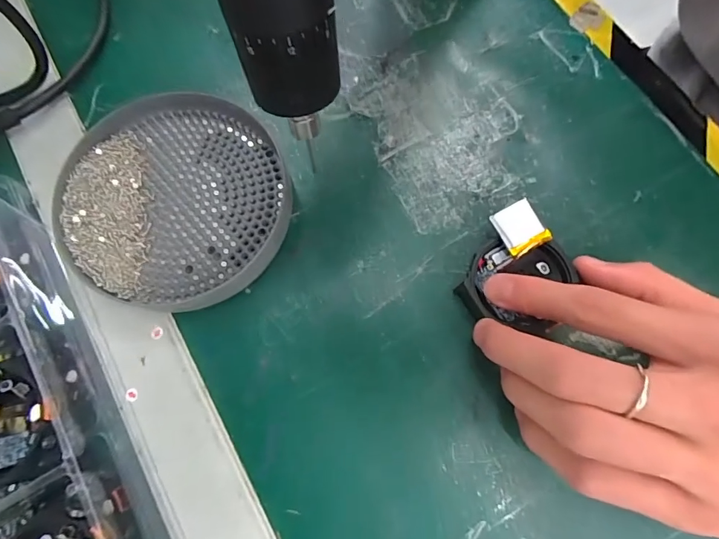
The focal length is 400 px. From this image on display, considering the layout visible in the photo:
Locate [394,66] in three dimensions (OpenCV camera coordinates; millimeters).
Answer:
(20, -119, 236)

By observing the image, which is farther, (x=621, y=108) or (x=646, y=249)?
(x=621, y=108)

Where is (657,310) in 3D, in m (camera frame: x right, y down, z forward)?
(0.107, 0.015, 0.145)

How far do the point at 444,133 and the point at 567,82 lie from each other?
78 millimetres

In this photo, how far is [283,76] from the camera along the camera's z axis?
13.0 cm

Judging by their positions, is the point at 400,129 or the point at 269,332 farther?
the point at 400,129

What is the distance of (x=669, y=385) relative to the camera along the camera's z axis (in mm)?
130

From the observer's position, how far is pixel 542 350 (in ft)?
0.49

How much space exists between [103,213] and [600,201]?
0.830 feet

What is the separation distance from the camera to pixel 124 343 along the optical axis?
7.83 inches

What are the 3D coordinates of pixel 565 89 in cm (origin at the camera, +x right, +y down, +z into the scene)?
(11.6, -10.1, 22.7)

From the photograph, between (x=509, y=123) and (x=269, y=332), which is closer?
(x=269, y=332)

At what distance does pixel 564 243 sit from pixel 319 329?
0.427ft

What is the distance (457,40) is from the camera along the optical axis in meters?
0.24

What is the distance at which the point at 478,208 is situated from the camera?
0.694ft

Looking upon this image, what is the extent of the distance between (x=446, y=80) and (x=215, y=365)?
0.20 metres

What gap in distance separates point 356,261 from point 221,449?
10.9cm

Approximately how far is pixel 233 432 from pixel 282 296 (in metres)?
0.07

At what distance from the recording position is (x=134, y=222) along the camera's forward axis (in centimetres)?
20.4

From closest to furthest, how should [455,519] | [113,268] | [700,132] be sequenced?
[455,519] < [113,268] < [700,132]

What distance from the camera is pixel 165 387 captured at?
0.19 m

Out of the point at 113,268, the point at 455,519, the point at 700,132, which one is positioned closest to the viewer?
the point at 455,519

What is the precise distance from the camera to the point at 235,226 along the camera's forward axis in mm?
205
